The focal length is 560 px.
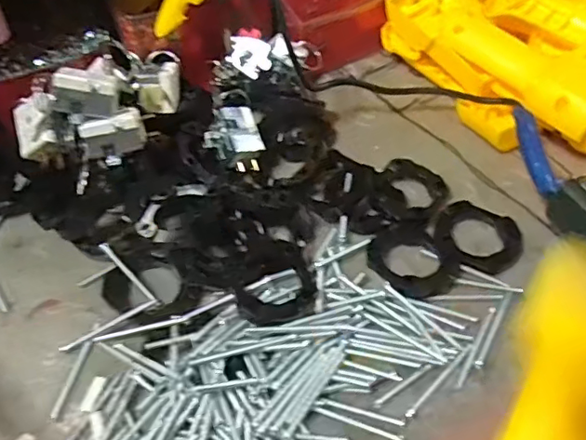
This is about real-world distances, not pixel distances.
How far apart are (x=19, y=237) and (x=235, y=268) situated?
0.158 metres

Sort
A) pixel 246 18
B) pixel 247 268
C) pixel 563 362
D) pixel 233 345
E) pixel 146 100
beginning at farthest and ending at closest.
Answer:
pixel 246 18 → pixel 146 100 → pixel 247 268 → pixel 233 345 → pixel 563 362

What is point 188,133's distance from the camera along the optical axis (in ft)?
1.357

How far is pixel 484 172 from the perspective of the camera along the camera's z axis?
438 mm

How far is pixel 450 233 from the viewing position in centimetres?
39.3

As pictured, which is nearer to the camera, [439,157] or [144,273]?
[144,273]

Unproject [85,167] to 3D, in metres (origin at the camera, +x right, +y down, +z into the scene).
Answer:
(-0.144, -0.036, 0.389)

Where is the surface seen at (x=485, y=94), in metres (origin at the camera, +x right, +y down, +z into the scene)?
(0.156, -0.102, 0.452)

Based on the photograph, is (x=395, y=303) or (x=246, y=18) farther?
(x=246, y=18)

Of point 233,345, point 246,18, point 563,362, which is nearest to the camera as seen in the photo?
point 563,362

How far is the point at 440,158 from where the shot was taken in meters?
0.448

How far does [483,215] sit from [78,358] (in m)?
0.288

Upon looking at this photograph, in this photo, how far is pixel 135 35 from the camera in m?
0.423

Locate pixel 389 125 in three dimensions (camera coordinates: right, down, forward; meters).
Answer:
(0.081, -0.080, 0.471)

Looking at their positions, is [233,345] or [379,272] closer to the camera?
[233,345]

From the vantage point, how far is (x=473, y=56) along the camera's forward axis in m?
0.446

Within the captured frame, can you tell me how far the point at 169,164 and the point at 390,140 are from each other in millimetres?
180

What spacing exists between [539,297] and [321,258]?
0.474 feet

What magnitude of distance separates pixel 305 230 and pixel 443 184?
0.110 meters

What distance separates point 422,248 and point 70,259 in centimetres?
24.1

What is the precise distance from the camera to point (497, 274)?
378 millimetres

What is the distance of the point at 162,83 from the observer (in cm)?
40.6

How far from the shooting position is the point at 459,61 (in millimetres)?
461
